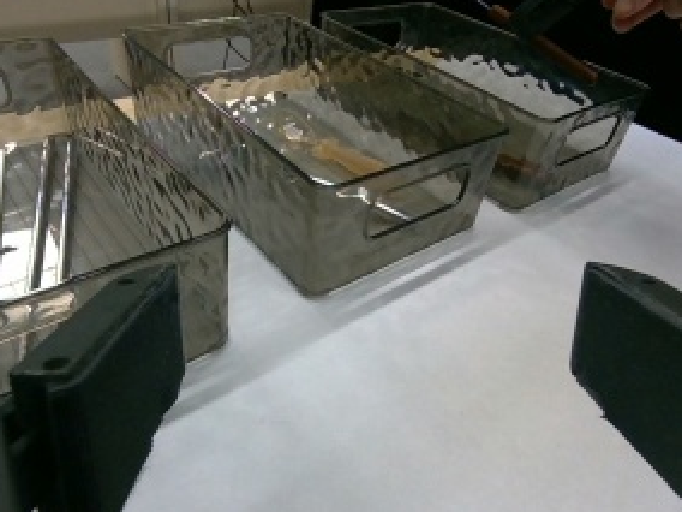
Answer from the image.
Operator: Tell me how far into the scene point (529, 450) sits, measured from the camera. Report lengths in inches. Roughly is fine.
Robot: 9 in
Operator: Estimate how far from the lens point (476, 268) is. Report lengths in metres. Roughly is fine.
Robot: 0.34 m
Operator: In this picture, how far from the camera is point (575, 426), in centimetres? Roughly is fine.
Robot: 25 cm
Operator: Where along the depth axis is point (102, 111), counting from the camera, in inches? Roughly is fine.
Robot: 12 in
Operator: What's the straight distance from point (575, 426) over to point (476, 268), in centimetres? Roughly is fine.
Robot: 12 cm
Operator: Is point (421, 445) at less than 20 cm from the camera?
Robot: No
